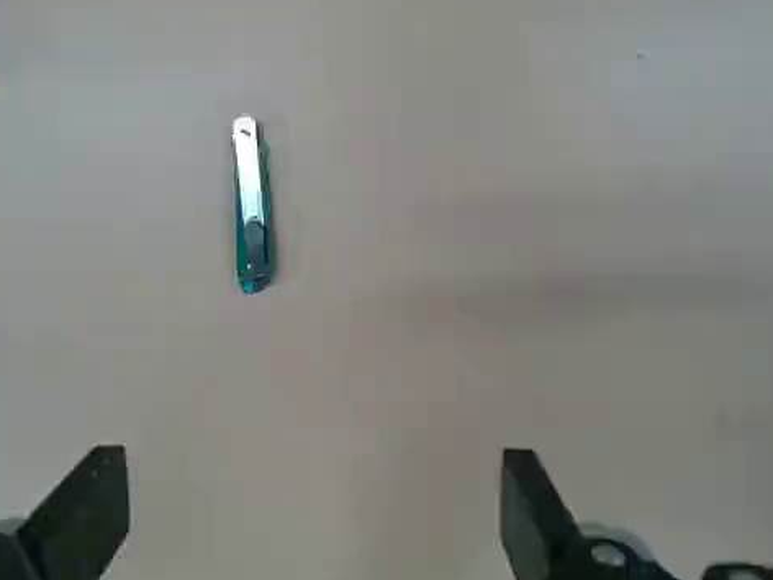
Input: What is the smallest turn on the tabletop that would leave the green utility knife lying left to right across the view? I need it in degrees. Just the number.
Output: 90
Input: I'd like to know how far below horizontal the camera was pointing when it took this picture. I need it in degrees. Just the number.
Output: 77
